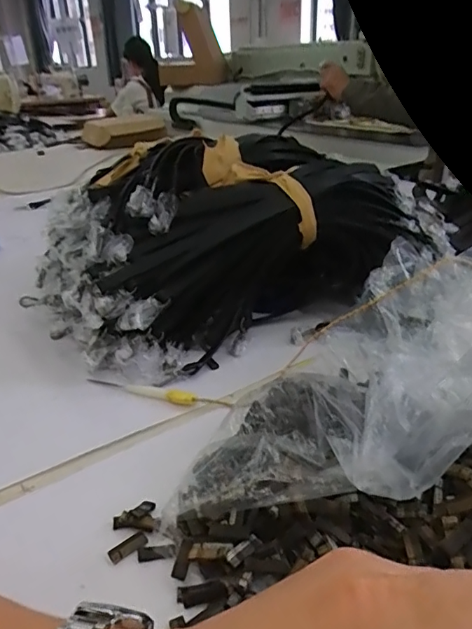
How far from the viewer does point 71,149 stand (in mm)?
1949

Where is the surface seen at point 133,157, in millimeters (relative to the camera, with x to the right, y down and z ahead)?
(-145, -223, 696)

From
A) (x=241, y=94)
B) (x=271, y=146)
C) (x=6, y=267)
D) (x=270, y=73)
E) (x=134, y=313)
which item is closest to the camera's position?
(x=134, y=313)

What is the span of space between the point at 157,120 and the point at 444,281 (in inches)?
68.89

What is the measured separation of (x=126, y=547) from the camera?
1.171 feet

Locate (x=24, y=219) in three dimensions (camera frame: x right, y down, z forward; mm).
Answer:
(-515, -231, 1195)

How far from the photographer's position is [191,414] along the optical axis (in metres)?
0.505

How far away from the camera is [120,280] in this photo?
56.9 centimetres

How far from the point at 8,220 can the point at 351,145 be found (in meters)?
1.151

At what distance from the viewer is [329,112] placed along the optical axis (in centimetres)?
168.6

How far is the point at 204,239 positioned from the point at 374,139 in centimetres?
132.5

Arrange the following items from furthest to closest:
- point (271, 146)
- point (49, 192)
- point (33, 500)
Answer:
point (49, 192), point (271, 146), point (33, 500)

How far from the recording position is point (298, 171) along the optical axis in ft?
2.160

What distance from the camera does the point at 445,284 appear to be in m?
0.559

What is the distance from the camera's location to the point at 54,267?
661 mm

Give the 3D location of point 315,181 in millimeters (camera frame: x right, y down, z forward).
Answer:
(107, -180, 661)

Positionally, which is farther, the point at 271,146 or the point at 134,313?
the point at 271,146

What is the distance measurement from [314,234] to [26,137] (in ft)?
6.039

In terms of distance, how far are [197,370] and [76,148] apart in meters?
1.671

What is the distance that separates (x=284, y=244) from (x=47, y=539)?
0.409 m

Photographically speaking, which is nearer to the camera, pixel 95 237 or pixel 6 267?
pixel 95 237

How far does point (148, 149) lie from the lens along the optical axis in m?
0.721

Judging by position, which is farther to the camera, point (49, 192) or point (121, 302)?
point (49, 192)
